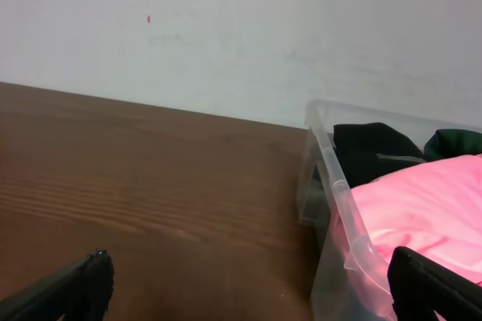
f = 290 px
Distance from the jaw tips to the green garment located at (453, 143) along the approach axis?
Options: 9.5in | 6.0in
9.5in
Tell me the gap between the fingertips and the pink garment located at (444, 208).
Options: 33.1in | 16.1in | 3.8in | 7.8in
7.8in
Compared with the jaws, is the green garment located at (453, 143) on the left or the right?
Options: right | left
right
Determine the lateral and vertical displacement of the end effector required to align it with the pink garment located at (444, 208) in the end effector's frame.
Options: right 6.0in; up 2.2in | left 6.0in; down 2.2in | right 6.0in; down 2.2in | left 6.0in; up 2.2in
right 6.0in; down 2.2in
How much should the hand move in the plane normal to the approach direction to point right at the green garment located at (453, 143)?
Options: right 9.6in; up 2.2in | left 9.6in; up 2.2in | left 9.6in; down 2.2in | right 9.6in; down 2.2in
right 9.6in; down 2.2in
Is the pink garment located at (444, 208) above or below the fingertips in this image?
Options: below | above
above
